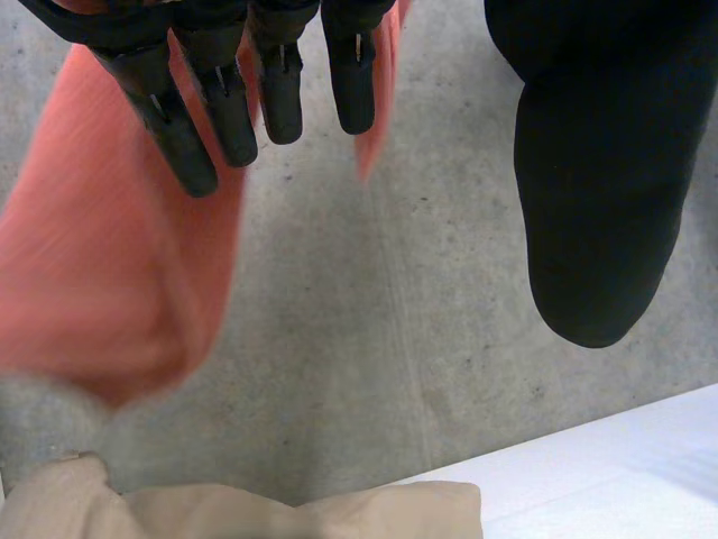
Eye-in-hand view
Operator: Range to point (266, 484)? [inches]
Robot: Around 25.2in.
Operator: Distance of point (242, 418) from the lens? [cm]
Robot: Around 63.8cm.
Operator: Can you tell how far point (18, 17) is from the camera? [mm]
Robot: Around 608mm.
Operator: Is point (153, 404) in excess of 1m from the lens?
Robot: No.
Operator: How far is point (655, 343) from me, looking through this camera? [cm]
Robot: Around 79.9cm.
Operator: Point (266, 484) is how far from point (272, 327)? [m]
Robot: Around 0.229m.
